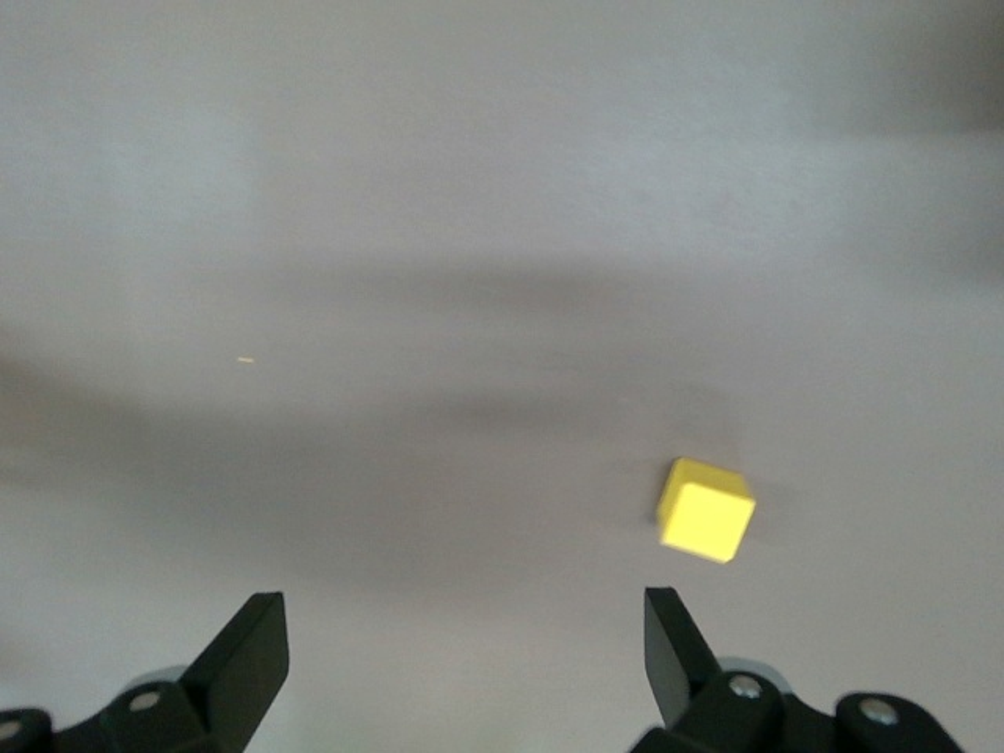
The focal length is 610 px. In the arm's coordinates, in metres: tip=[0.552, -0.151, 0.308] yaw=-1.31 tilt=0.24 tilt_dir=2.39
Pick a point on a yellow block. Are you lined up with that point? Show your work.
Yellow block: at (706, 505)
Going straight down, the gripper lands at: (569, 361)
Offset right in the picture ≈ 0.101 m
Offset up in the picture ≈ -0.090 m
Picture right, in the arm's axes = (cos(yaw), sin(yaw)) = (cos(-1.31), sin(-1.31)) = (0.258, -0.966)
Picture up, in the arm's axes = (-sin(yaw), cos(yaw)) = (0.966, 0.258)
Move = offset right · picture right + offset up · picture up = 0.101 · (0.258, -0.966) + (-0.090) · (0.966, 0.258) = (-0.061, -0.121) m
New position = tip + move = (0.552, -0.151) + (-0.061, -0.121) = (0.491, -0.272) m
Length of the move = √((-0.061)² + (-0.121)²) = 0.136 m
Lined up (within 0.02 m)? 0.136 ≥ 0.02, so no
